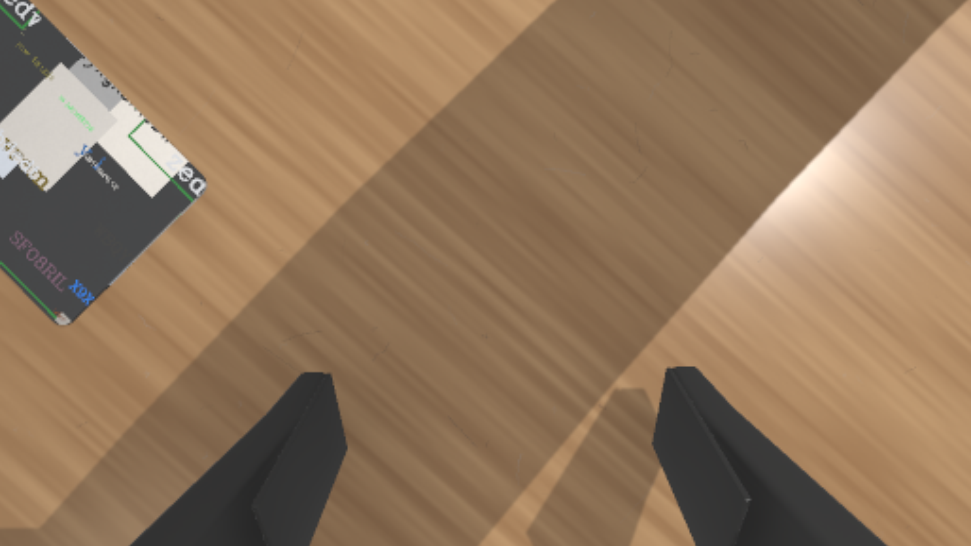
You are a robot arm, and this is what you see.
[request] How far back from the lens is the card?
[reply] Roughly 12.2 centimetres.
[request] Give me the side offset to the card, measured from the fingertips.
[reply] Left: 12.1 centimetres.
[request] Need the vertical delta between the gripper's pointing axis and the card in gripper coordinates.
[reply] Up: 5.7 centimetres.
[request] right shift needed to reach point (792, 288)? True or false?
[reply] True.
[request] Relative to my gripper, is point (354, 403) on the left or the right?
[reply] Left.
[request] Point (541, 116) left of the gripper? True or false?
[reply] False.
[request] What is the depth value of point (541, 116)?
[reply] Roughly 12.4 centimetres.
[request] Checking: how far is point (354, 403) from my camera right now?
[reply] Roughly 12.4 centimetres.
